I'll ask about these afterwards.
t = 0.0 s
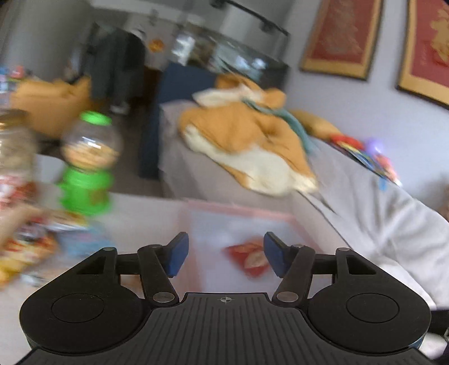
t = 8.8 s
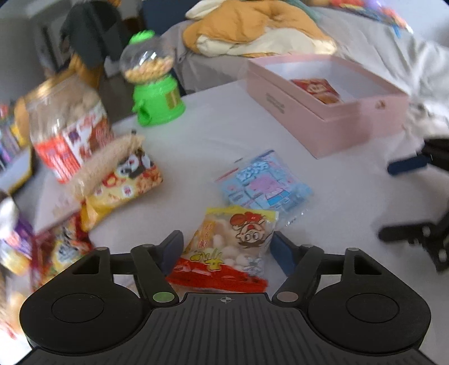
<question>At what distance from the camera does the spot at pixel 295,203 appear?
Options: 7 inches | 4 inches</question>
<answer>7 inches</answer>
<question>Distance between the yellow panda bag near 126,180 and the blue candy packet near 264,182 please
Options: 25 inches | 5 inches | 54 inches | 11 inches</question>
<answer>5 inches</answer>
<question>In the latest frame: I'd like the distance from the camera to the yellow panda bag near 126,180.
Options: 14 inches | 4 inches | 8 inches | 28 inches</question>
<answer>8 inches</answer>
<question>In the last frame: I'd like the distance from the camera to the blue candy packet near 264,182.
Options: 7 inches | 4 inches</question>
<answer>7 inches</answer>
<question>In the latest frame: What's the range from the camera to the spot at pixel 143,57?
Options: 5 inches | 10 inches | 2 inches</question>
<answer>10 inches</answer>
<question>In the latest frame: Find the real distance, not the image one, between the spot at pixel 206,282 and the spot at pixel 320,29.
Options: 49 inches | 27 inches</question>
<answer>49 inches</answer>
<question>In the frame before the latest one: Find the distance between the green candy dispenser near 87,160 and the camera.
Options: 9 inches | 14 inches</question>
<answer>9 inches</answer>
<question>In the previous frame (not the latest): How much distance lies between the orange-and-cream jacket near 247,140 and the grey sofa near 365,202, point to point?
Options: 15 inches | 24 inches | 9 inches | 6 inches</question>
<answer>24 inches</answer>
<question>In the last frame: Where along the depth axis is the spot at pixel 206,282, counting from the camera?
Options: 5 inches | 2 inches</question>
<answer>5 inches</answer>
